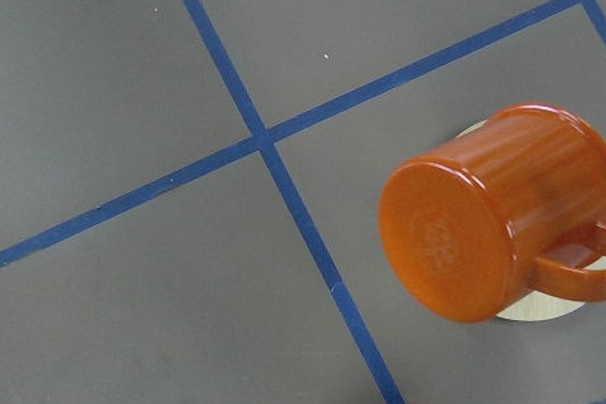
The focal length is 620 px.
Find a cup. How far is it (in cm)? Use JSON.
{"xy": [498, 215], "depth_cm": 20.6}
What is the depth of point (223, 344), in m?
0.364
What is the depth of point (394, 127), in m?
0.390
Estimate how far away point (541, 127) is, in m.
0.238
